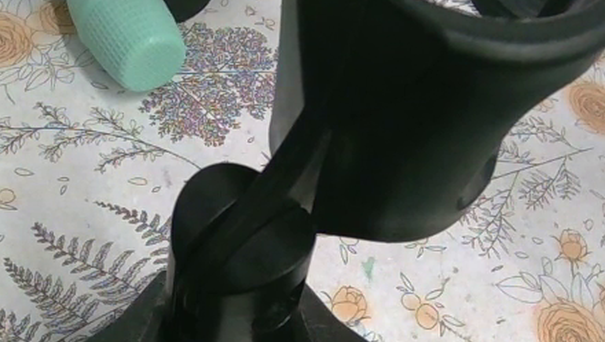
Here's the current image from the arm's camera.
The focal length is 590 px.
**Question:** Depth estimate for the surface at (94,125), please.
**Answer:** ~28.1 centimeters

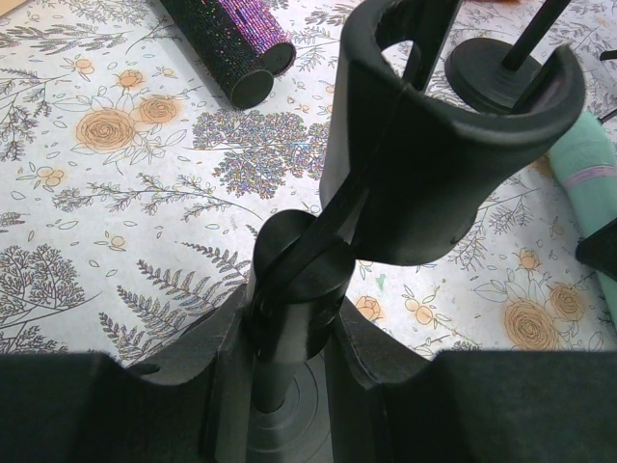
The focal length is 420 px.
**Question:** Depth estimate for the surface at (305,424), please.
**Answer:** ~20.4 centimeters

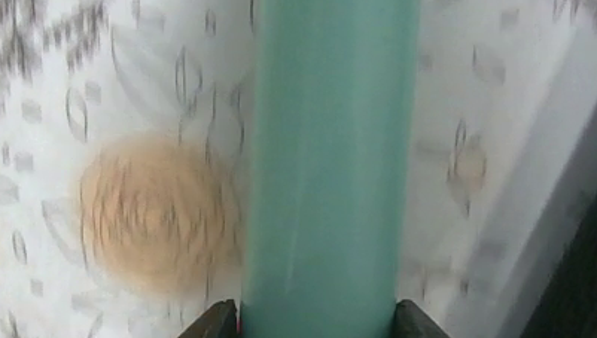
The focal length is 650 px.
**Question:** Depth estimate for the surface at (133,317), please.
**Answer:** ~16.2 centimeters

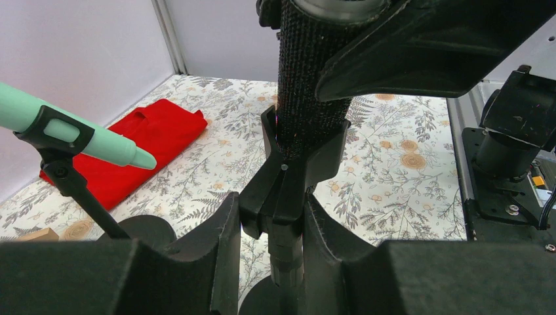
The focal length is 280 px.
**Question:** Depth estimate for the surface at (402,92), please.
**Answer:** ~12.1 centimeters

